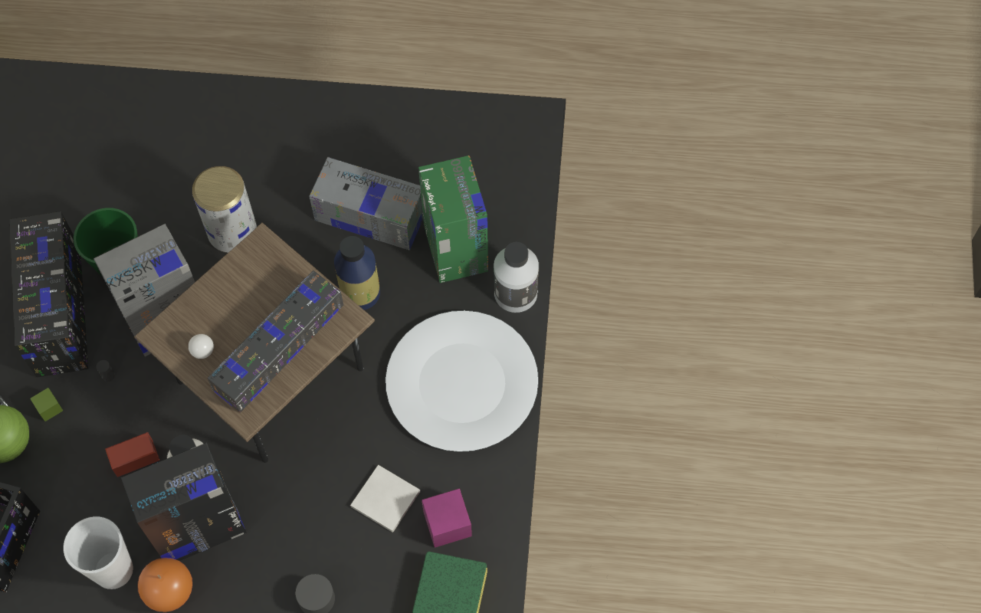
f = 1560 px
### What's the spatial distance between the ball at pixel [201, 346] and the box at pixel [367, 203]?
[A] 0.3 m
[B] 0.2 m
A

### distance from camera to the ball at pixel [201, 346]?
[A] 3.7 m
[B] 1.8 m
B

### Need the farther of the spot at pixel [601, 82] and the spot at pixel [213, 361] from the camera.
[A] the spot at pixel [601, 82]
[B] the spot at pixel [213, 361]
A

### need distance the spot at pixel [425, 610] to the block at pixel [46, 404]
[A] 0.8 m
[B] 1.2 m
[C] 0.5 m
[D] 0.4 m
C

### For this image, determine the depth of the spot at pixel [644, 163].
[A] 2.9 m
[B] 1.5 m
A

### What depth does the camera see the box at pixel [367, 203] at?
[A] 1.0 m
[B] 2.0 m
B

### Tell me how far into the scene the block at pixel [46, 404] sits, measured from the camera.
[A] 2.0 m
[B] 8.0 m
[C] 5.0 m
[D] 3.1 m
A

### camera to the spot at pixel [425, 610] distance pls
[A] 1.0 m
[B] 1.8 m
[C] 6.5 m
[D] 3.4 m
B

